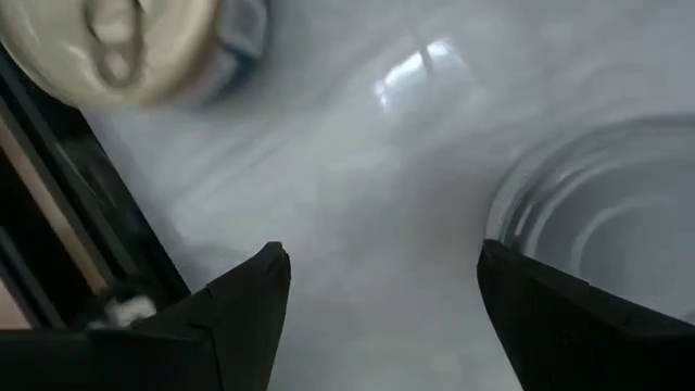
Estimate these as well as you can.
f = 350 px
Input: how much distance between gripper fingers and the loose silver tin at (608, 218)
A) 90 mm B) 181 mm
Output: A)
